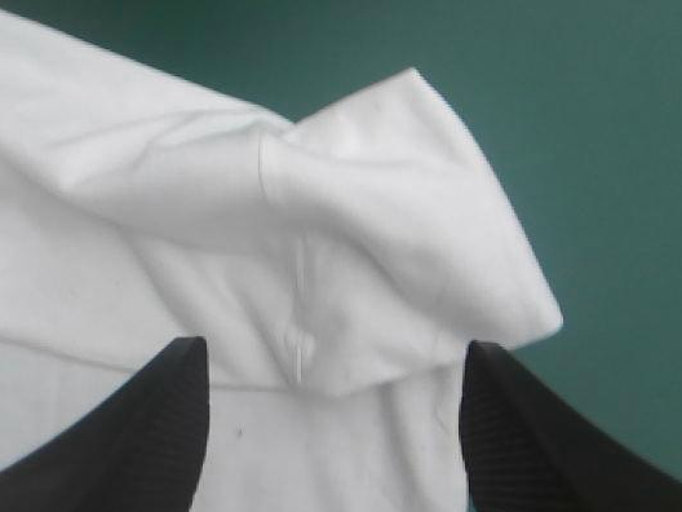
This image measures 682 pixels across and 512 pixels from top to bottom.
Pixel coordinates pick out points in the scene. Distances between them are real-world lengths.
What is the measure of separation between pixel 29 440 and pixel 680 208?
0.855 feet

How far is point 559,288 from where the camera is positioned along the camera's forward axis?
249 mm

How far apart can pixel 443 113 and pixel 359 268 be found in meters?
0.070

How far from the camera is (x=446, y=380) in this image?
0.243m

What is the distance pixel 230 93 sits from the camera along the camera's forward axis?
25.5 centimetres

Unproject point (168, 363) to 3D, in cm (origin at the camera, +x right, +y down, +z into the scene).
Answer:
(-2.8, 1.8, 10.5)

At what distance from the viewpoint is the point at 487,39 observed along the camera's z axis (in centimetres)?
26.1

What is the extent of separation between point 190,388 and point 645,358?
0.197m

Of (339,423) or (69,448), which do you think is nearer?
(69,448)

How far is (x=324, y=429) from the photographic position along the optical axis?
23.9cm

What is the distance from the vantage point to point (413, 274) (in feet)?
0.777

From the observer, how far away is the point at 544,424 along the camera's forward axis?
91 mm

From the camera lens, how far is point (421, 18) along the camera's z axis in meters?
0.262

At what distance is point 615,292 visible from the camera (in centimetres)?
25.0

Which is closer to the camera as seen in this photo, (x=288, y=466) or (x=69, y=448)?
(x=69, y=448)

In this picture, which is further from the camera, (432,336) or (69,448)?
(432,336)

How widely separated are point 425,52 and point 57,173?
153 mm

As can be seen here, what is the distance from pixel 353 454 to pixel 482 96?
0.148m

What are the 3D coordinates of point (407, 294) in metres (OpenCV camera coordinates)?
(0.025, 0.014, 0.241)

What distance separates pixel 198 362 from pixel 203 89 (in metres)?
0.169

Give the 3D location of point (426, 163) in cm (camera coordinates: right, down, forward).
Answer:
(3.3, -3.6, 24.5)
